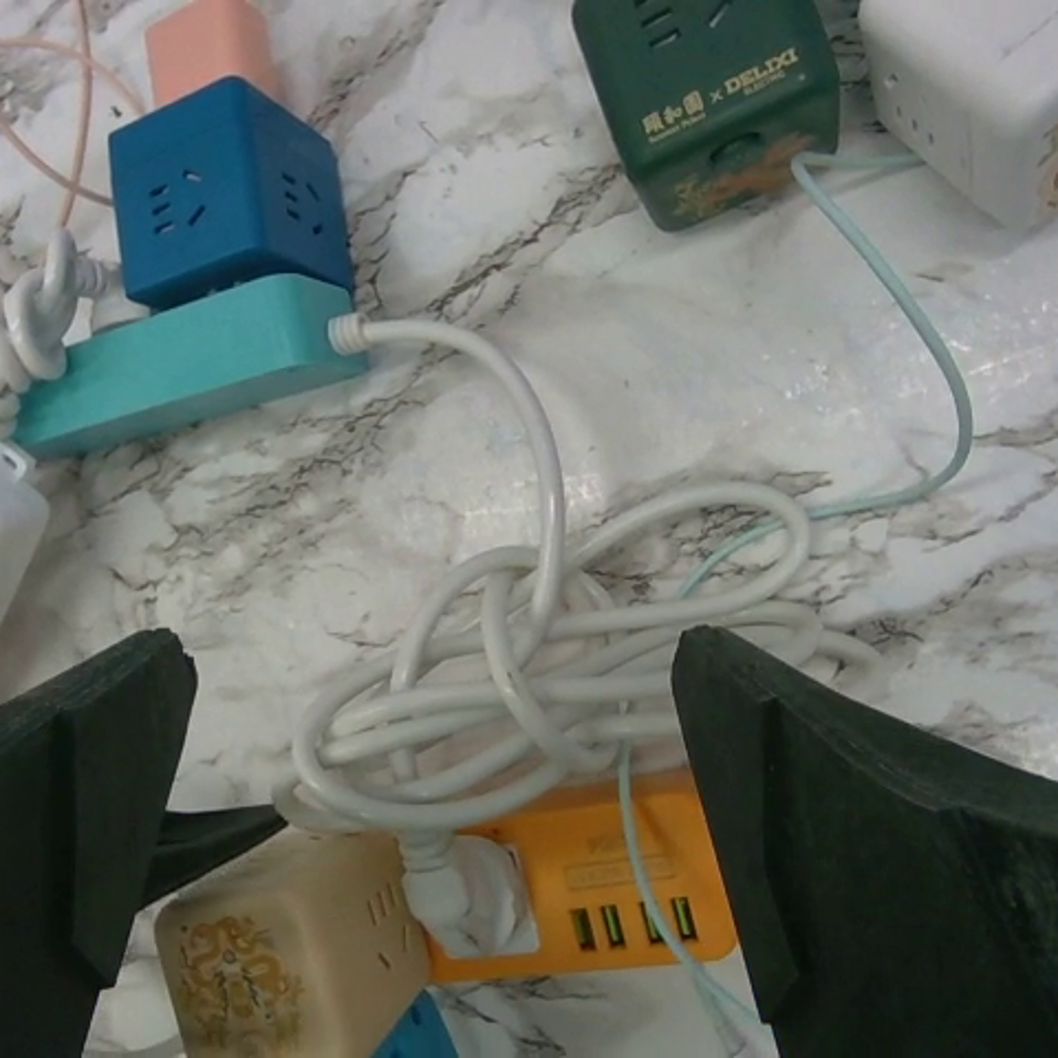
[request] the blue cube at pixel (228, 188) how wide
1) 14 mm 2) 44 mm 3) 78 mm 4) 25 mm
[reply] 3
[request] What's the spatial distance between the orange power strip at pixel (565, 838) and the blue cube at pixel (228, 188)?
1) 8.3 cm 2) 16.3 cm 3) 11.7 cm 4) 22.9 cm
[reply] 4
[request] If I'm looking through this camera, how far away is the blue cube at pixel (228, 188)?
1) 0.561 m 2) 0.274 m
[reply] 2
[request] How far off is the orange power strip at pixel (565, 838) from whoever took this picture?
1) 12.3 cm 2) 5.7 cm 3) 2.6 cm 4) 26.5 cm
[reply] 4
